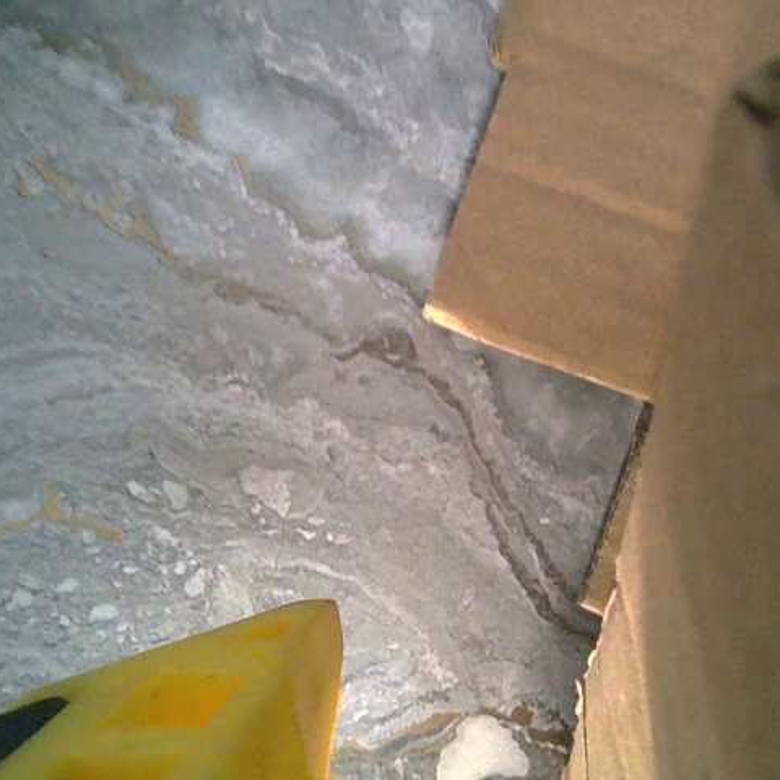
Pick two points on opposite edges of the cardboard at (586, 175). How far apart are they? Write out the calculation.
Actual size ≈ 4.4 cm
Endpoints: (479, 151), (694, 200)
Apparent size = √((694 - 479)² + (200 - 151)²) = 221 px
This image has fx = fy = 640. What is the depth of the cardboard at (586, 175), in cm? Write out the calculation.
Depth = focal length · actual size / apparent size = 640 · 4.4 / 221 = 12.7 cm
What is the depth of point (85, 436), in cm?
10.6
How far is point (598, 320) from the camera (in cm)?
12.6
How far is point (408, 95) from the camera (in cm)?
11.4
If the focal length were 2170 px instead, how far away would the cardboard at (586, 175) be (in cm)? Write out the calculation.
Depth = focal length · actual size / apparent size = 2170 · 4.4 / 221 = 43.2 cm
